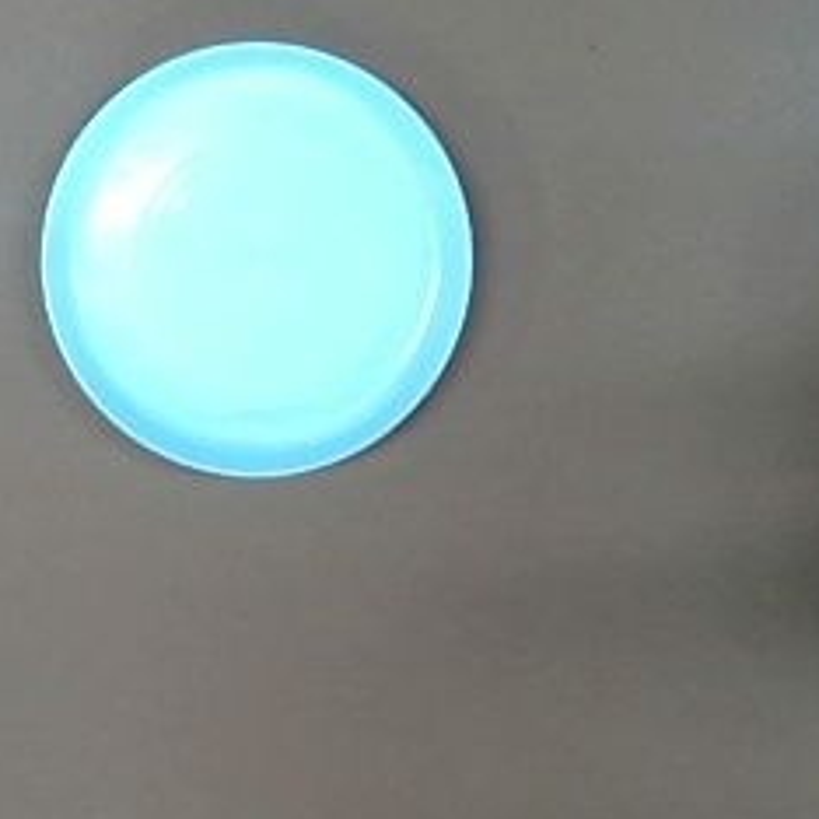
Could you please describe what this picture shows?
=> A round, light blue plate sits on a plain grey-brown surface, towards the upper left of the view.
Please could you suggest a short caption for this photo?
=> Light blue plate on a grey surface
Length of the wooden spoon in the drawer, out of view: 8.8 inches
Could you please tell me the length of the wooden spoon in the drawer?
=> 8.8 inches
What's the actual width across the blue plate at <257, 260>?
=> roughly 7.3 inches
